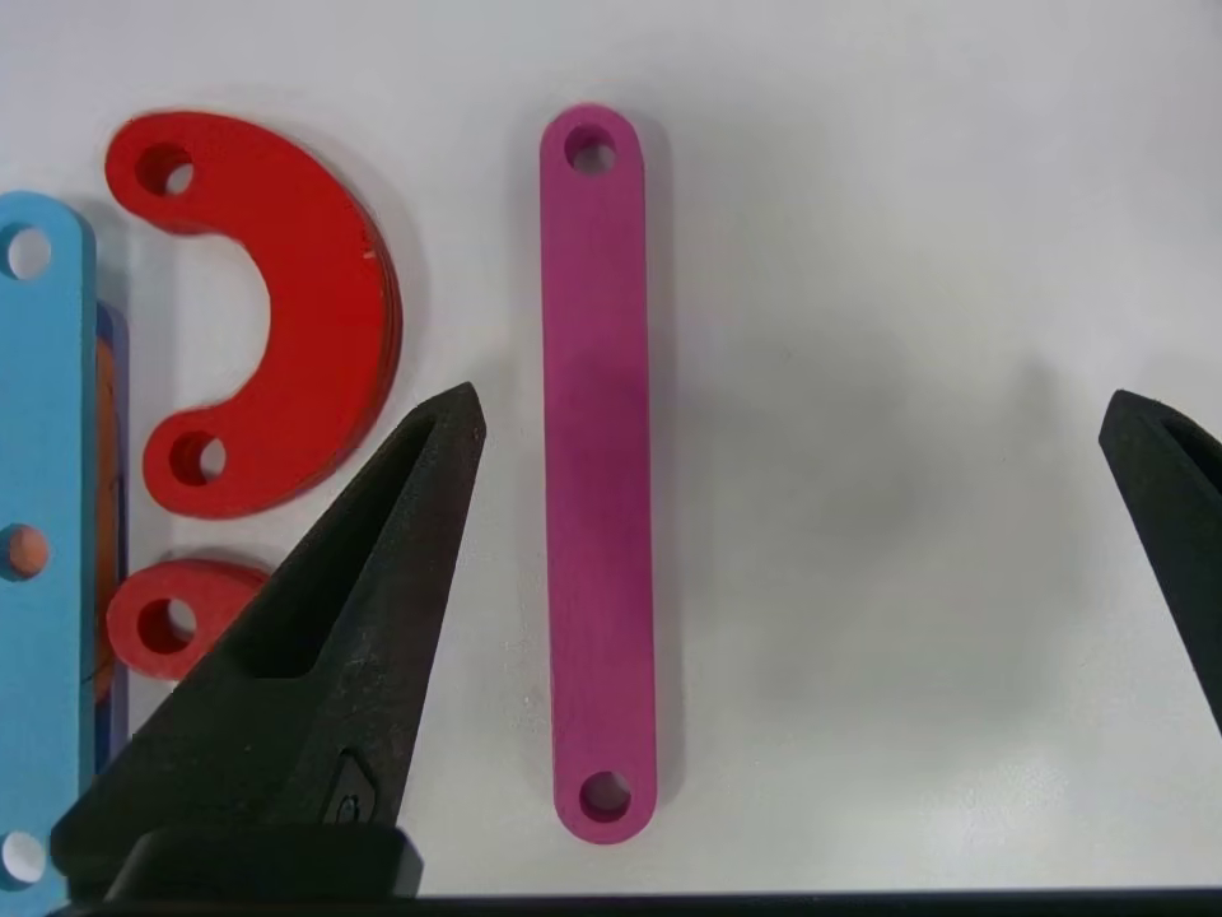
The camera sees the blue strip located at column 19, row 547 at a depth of 13.7cm.
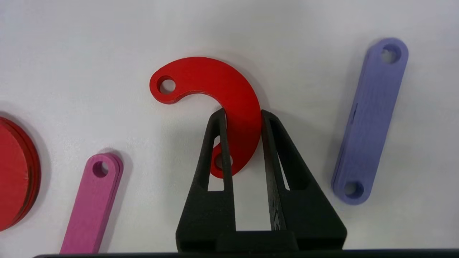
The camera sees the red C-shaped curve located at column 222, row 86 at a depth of 11.7cm.
